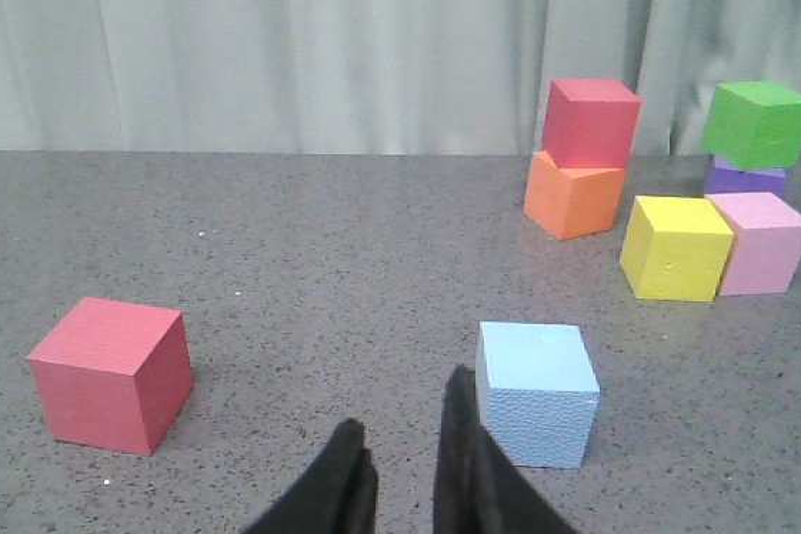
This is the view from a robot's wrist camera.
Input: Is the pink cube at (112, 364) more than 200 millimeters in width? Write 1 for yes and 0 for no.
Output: 0
